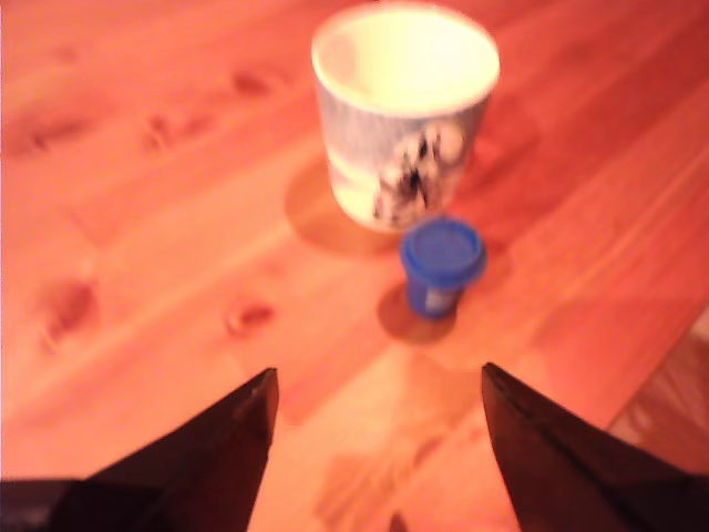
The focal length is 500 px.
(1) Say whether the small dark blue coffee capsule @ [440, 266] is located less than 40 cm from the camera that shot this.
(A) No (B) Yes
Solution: (B)
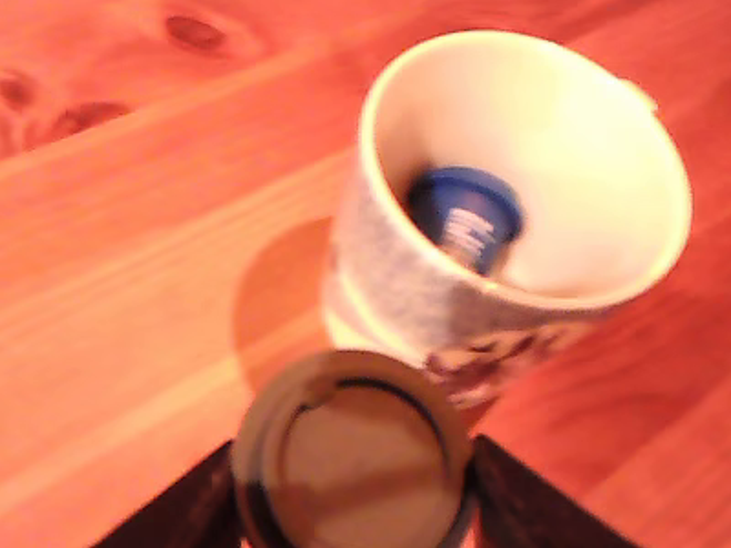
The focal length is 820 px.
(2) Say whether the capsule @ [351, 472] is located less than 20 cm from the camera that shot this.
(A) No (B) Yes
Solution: (B)
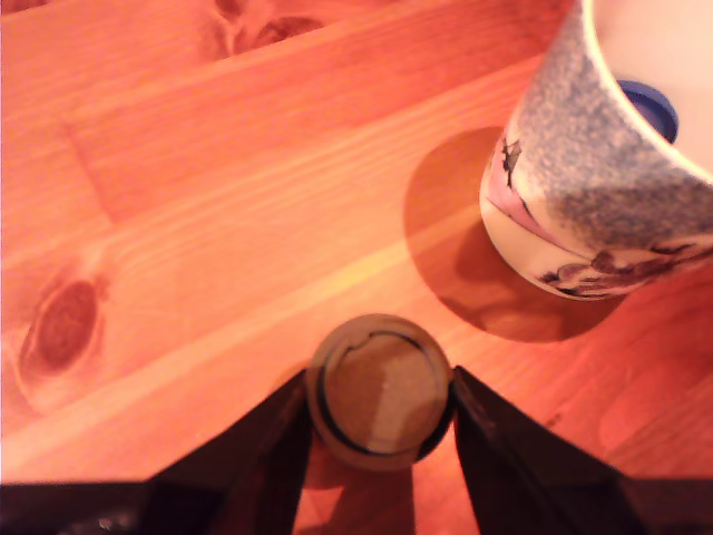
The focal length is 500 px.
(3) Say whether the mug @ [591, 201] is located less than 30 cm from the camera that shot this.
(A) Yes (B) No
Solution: (A)
